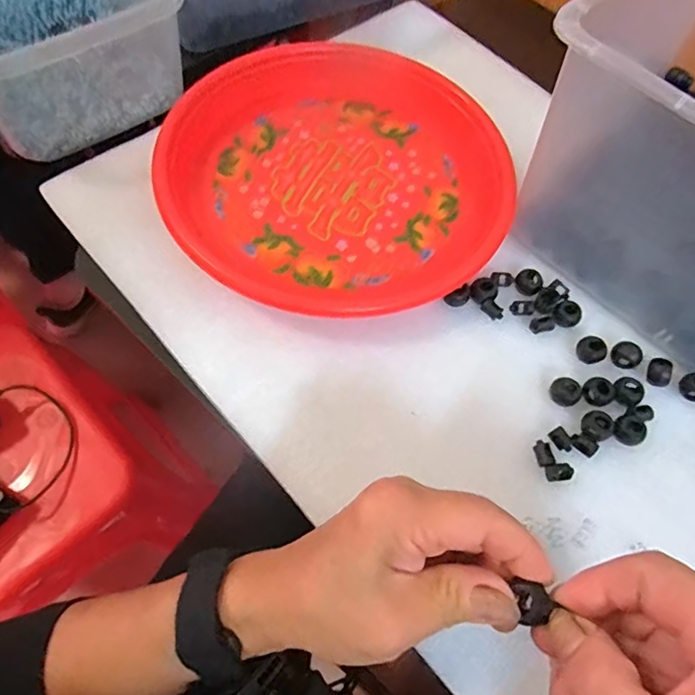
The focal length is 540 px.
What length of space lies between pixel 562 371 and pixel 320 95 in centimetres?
27.9

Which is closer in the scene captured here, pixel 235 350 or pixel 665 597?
pixel 665 597

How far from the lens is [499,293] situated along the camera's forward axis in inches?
13.91

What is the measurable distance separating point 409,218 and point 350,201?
1.73 inches

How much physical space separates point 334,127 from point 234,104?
0.077 meters

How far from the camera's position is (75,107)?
407 millimetres

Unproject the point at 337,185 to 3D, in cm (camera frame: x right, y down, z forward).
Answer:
(-0.7, -11.7, 38.8)

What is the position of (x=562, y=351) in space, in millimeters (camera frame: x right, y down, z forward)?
(137, 3, 341)

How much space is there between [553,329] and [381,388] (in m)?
0.121

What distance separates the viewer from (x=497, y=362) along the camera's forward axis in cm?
33.8

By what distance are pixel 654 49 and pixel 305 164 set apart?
31.0 centimetres

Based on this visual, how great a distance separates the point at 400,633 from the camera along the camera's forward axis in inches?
8.01

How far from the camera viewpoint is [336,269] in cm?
35.6

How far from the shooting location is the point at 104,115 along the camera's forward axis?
409 mm

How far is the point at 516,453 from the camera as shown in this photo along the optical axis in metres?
0.313

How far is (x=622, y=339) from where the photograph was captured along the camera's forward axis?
345 mm

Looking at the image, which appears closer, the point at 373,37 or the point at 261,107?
the point at 261,107

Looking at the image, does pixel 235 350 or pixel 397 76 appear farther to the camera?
pixel 397 76

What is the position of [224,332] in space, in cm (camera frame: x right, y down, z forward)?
(-7.7, -0.9, 33.4)

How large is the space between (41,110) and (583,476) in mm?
448

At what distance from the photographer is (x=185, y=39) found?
17.29 inches

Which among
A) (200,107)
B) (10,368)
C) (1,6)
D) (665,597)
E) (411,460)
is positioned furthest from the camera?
(10,368)

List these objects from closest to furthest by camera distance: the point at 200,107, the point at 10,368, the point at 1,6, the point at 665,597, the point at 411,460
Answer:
1. the point at 665,597
2. the point at 411,460
3. the point at 200,107
4. the point at 1,6
5. the point at 10,368
